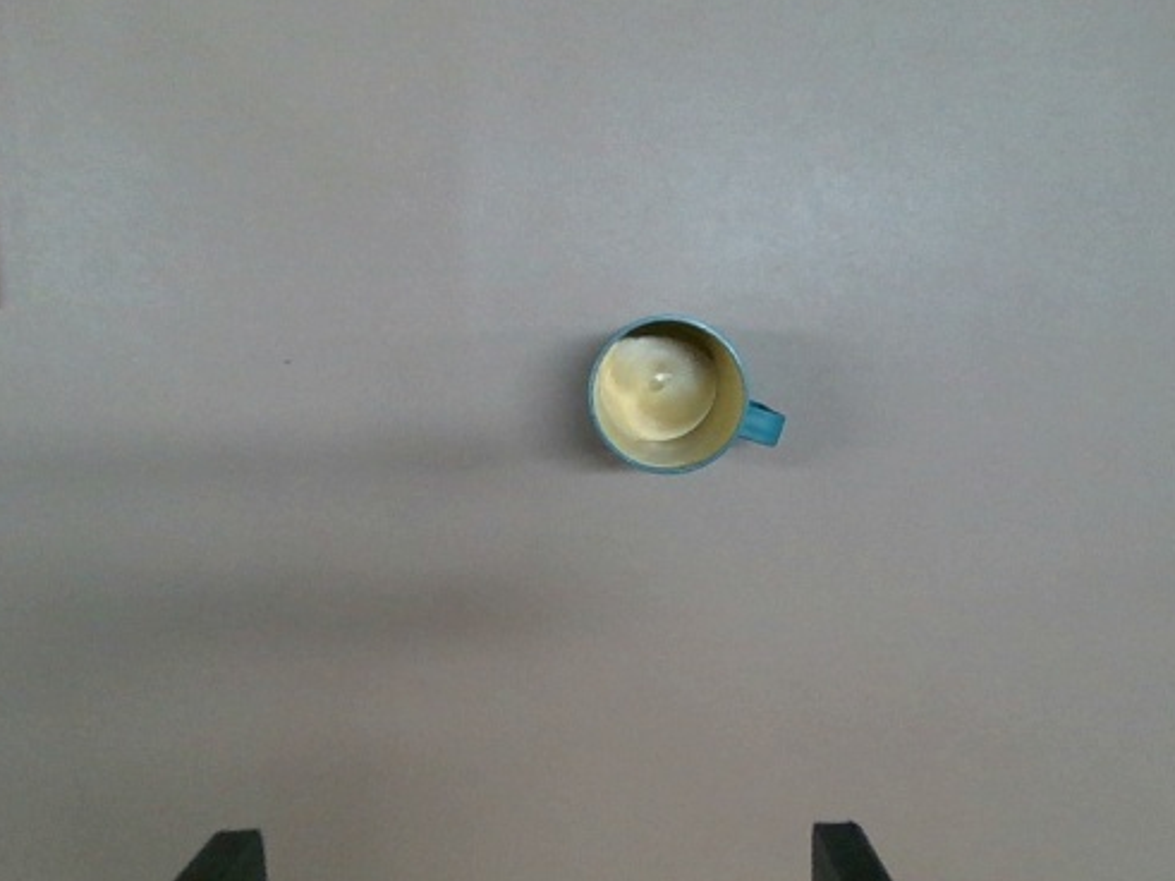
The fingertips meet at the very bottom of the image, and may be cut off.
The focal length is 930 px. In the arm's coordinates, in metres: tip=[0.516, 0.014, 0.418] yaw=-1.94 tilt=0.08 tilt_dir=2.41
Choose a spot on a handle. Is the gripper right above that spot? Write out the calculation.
Handle: at (762, 424)
Spot straight below the gripper: (602, 466)
Offset right in the picture ≈ 0.097 m
Offset up in the picture ≈ 0.030 m
Picture right, in the arm's axes = (cos(yaw), sin(yaw)) = (cos(-1.94), sin(-1.94)) = (-0.361, -0.933)
Picture up, in the arm's axes = (-sin(yaw), cos(yaw)) = (0.933, -0.361)
Move = offset right × picture right + offset up × picture up = 0.097 × (-0.361, -0.933) + 0.030 × (0.933, -0.361) = (-0.007, -0.101) m
Goal = tip + move = (0.516, 0.014) + (-0.007, -0.101) = (0.509, -0.087) m
Distance to move = √((-0.007)² + (-0.101)²) = 0.101 m
Lined up (within 0.02 m)? 0.101 ≥ 0.02, so no
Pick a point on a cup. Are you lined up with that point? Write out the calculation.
Cup: at (673, 403)
Spot straight below the gripper: (602, 466)
Offset right in the picture ≈ 0.046 m
Offset up in the picture ≈ 0.040 m
Picture right, in the arm's axes = (cos(yaw), sin(yaw)) = (cos(-1.94), sin(-1.94)) = (-0.361, -0.933)
Picture up, in the arm's axes = (-sin(yaw), cos(yaw)) = (0.933, -0.361)
Move = offset right × picture right + offset up × picture up = 0.046 × (-0.361, -0.933) + 0.040 × (0.933, -0.361) = (0.021, -0.057) m
Goal = tip + move = (0.516, 0.014) + (0.021, -0.057) = (0.537, -0.043) m
Distance to move = √(0.021² + (-0.057)²) = 0.061 m
Lined up (within 0.02 m)? 0.061 ≥ 0.02, so no
